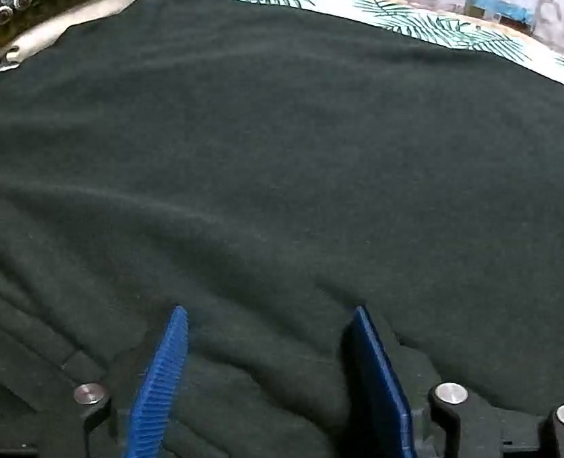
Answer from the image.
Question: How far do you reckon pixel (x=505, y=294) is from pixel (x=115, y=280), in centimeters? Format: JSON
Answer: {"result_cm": 12.1}

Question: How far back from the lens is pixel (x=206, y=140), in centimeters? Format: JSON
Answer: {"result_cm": 15.8}

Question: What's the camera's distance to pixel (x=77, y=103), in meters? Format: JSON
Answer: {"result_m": 0.170}

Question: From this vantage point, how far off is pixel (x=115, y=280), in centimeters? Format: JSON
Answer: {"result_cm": 12.0}

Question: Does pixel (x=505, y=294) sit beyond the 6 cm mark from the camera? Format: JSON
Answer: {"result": true}

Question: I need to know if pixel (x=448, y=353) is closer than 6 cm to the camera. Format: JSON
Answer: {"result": false}

